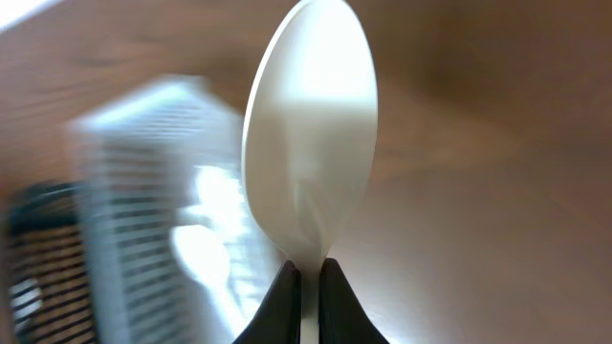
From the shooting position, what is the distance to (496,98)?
25.6 cm

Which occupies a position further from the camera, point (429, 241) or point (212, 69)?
point (212, 69)

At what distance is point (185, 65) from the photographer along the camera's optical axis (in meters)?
0.356

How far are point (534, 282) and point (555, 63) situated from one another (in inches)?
6.86

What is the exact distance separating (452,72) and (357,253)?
18.1 centimetres

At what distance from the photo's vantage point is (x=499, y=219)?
0.821ft

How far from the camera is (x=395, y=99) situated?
0.923 feet

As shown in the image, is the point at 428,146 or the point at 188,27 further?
the point at 188,27

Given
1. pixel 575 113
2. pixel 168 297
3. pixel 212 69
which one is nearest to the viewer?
pixel 575 113

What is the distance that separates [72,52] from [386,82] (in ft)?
1.371

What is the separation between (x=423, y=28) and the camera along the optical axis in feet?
0.911

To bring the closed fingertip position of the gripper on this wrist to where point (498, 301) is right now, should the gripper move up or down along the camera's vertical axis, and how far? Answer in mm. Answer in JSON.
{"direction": "down", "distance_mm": 71}

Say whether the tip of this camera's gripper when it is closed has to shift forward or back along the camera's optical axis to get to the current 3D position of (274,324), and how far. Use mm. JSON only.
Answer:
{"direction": "back", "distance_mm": 37}

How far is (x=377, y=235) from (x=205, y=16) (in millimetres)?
303

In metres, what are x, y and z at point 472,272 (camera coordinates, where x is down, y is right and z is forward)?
(0.084, 0.140, 0.254)

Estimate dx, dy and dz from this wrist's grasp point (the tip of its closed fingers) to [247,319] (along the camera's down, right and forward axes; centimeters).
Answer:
(11.3, -5.5, 21.2)

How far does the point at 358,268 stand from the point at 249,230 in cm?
11.4

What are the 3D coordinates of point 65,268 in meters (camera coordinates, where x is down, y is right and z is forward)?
(0.107, -0.261, 0.337)

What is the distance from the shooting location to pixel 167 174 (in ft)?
1.146

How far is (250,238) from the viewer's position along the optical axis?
12.38 inches

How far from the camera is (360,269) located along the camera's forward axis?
282 millimetres

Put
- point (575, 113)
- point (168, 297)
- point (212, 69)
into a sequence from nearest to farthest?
point (575, 113), point (168, 297), point (212, 69)

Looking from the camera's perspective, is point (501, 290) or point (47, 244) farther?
point (47, 244)

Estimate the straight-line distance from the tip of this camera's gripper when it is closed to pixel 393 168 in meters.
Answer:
0.204

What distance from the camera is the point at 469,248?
10.06 inches

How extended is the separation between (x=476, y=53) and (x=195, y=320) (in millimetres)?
372

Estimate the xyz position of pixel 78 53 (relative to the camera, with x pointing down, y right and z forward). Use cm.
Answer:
(-15.7, -30.0, 41.1)
